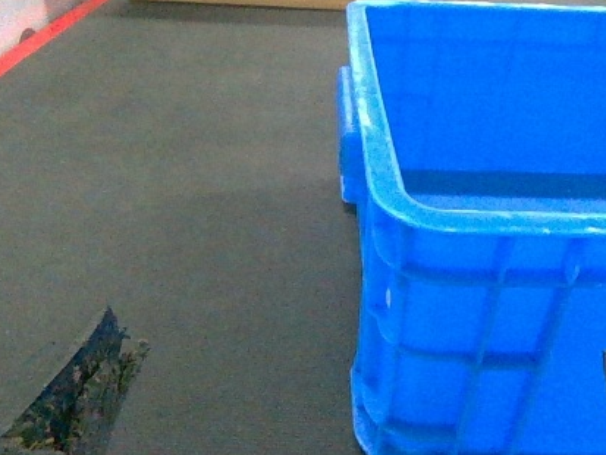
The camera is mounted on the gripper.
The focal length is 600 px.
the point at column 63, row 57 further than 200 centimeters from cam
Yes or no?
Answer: no
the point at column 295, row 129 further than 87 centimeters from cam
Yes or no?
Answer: no
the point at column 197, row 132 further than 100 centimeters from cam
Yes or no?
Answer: no
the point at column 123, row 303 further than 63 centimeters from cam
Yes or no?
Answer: no
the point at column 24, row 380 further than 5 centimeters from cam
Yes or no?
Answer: yes
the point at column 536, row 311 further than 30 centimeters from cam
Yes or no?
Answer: no
